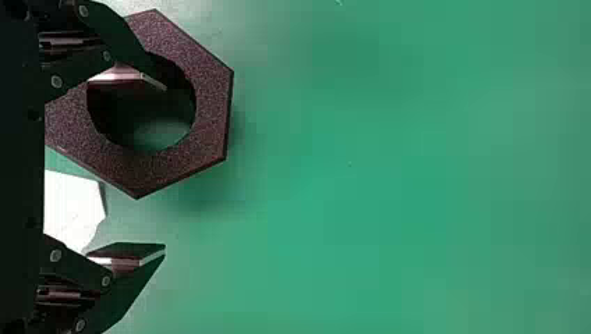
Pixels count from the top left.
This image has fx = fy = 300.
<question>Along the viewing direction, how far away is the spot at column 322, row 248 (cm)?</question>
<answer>29.6</answer>
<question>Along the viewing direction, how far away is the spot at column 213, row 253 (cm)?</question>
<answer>27.9</answer>
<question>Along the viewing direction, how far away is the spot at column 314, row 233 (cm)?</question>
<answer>29.5</answer>
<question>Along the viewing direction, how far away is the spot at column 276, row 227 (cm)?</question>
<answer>28.8</answer>
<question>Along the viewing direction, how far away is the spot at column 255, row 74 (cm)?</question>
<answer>28.1</answer>
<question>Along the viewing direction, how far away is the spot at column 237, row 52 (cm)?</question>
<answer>27.8</answer>
